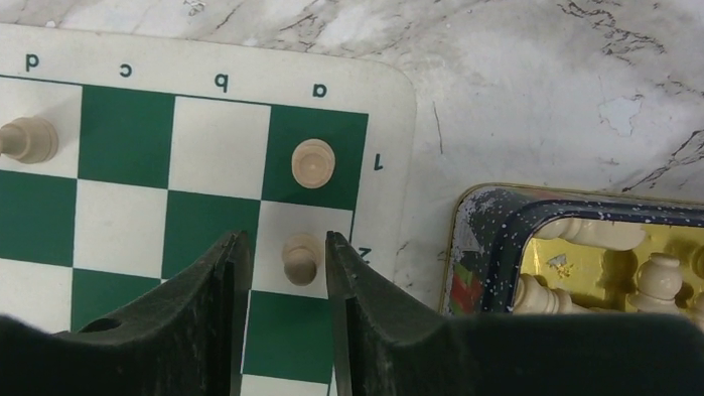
The lateral move that lines the hand up with the board seen at (x=36, y=243) is 4.1 inches to the left.
The estimated depth of the board seen at (x=36, y=243) from the camera is 7.0 inches.
